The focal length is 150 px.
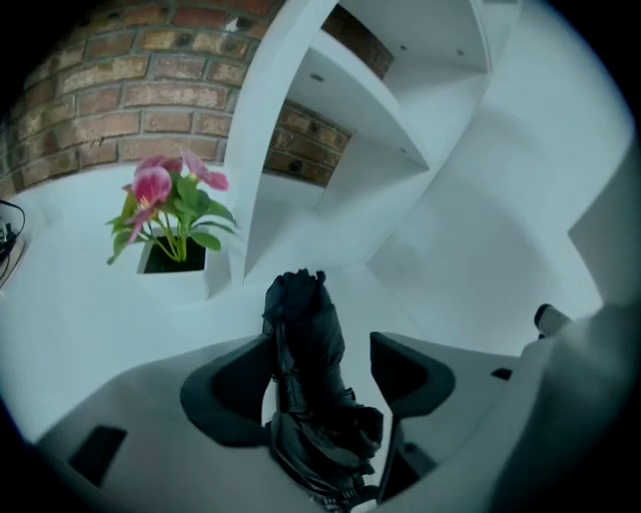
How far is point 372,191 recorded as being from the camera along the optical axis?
30.9 cm

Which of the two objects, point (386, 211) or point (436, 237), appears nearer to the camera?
point (386, 211)

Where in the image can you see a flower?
(165, 216)

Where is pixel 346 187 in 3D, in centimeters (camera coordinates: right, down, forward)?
(6.3, -17.7, 36.5)

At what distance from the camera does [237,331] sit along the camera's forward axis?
15.1 centimetres

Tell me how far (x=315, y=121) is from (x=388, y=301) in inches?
20.04

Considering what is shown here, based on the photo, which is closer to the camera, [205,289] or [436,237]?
[205,289]

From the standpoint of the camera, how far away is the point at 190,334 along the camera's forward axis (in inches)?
4.80

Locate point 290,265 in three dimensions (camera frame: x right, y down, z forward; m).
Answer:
(-0.054, 0.014, 0.262)

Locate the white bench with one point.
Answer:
(89, 330)

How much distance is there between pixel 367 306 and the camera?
0.281 metres

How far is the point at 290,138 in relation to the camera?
13.71 inches

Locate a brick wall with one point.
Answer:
[110,101]

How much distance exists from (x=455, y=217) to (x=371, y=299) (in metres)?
0.329

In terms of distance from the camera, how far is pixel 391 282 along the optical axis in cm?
50.3

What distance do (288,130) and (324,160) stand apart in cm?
15.3

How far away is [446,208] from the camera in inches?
13.54

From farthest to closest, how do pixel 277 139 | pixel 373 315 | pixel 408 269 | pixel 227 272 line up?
pixel 408 269 → pixel 277 139 → pixel 373 315 → pixel 227 272

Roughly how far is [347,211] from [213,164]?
0.361 metres

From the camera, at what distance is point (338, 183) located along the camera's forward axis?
384 millimetres
